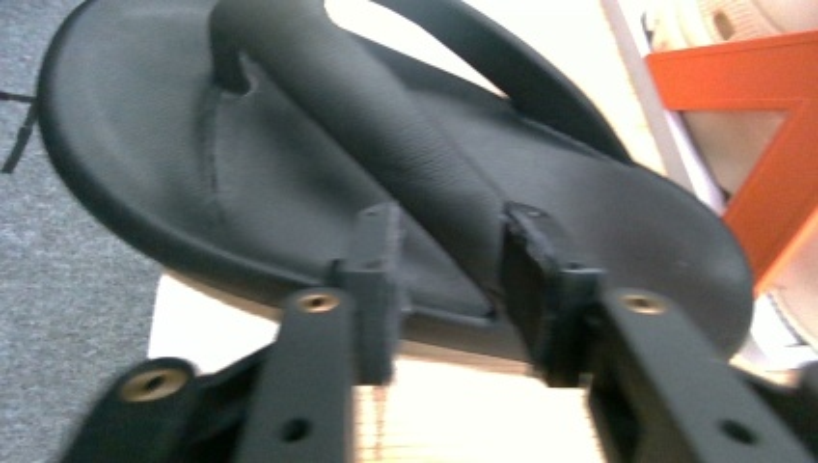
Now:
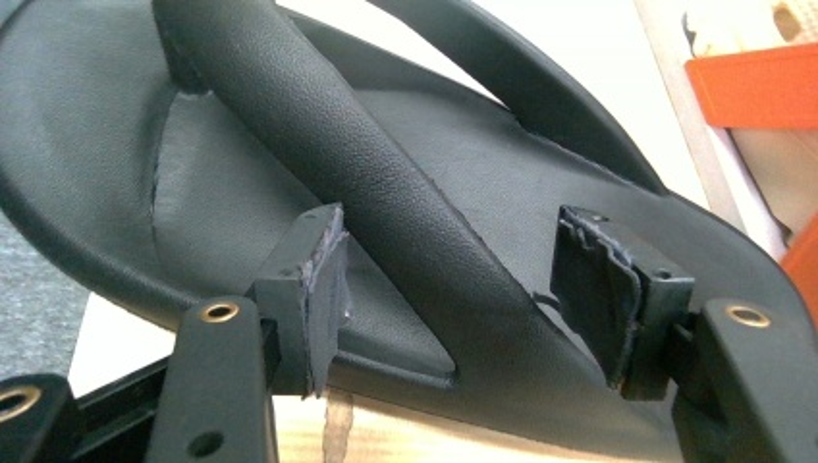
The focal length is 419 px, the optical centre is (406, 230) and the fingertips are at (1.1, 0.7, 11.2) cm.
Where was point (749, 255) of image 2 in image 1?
[697, 213]
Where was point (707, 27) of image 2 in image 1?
[661, 27]
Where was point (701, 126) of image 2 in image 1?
[658, 109]
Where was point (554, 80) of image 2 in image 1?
[546, 74]
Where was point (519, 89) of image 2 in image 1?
[518, 82]
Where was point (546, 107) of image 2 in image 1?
[540, 96]
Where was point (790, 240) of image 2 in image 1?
[729, 201]
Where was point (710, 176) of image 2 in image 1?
[667, 149]
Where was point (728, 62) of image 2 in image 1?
[679, 56]
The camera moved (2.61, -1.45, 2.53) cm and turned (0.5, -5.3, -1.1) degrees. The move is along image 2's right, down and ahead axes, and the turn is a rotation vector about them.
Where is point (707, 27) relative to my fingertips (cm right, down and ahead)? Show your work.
In image 1: (661, 27)
Lens distortion: small, but the shift is too small to rely on once the turn is undone
Depth ≈ 20.0 cm
Right of the camera ≈ 14.5 cm
Down from the camera ≈ -9.8 cm
From the fingertips = (right, down, depth) - fingertips = (14.5, -9.8, 20.0) - (1.1, 0.7, 11.2) = (13.4, -10.5, 8.8) cm
Is that point where the fingertips would close? no
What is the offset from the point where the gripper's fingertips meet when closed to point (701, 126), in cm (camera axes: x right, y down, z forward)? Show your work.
In image 1: (658, 109)
Lens distortion: small
Without the rotation = (658, 109) rotated by (-0.5, 5.3, 1.1) degrees = (716, 111)
Shift in x = 716 - 701 = 15 px
Pixels from centre = 716 - 406 = 310 px
Depth = (focal length × move right - pixels from centre × move ahead) / shift = (419 × 2.61 - 310 × 2.53) / 15 = (1093.59 - 784.3) / 15 = 309.29 / 15 = 20.6 cm
Right of the camera = (x - centre x) × depth / focal length = (701 - 406) × 20.6 / 419 = 14.5 cm
Down from the camera = (y - centre y) × depth / focal length = (126 - 230) × 20.6 / 419 = -5.1 cm
From the fingertips = (right, down, depth) - fingertips = (14.5, -5.1, 20.6) - (1.1, 0.7, 11.2) = (13.4, -5.8, 9.4) cm
Is that point where the fingertips would close? no
